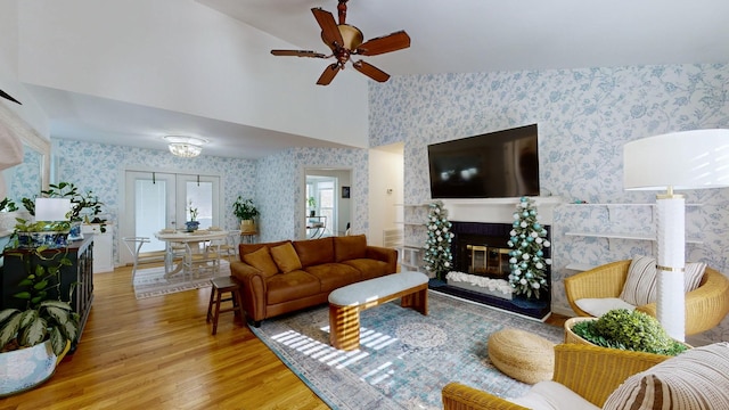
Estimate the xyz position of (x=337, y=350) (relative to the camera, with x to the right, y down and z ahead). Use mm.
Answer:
(-241, 1307, 2514)

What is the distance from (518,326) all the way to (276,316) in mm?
2664

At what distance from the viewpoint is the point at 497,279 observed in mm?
3770

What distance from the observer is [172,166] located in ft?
20.2

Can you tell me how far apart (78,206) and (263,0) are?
3.27 meters

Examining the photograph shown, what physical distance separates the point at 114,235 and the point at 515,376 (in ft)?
22.8

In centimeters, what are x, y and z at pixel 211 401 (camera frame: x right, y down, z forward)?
(-103, 132, 188)

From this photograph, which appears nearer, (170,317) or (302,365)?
(302,365)

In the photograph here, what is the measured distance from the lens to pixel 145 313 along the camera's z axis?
3293 mm

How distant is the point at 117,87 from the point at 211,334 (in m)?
2.81

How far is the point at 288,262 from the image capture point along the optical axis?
3.47 m

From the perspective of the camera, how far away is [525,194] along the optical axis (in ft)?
11.0

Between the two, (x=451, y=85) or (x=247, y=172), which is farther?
(x=247, y=172)

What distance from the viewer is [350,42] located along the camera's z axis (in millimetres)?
2678

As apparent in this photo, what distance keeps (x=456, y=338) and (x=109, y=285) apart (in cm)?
513

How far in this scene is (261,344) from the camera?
2.62m

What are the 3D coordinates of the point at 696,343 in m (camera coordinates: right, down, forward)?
(3.11, 1.30, 2.62)

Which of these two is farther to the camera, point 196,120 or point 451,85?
point 451,85

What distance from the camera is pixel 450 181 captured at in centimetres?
416

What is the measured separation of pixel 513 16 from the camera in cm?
258

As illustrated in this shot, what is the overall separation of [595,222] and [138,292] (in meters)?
6.00

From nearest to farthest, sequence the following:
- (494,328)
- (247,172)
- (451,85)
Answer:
(494,328), (451,85), (247,172)

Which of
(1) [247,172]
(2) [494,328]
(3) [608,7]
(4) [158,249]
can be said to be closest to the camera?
(3) [608,7]
